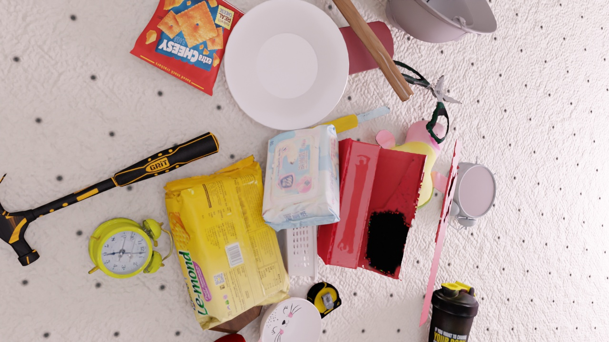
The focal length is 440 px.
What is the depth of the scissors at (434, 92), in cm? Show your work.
Edge pixels: (398, 60), (438, 144)
Real size parallel to the image plane ≈ 18.2 cm
Apparent size = √((438 − 398)² + (144 − 60)²) = 93 px
Distance from the camera = focal length × real size / apparent size = 440 × 18.2 / 93 = 86.1 cm
